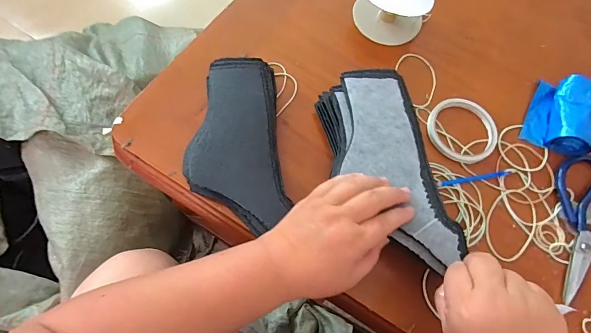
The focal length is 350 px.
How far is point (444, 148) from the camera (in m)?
0.447
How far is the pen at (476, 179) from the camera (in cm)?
43.8
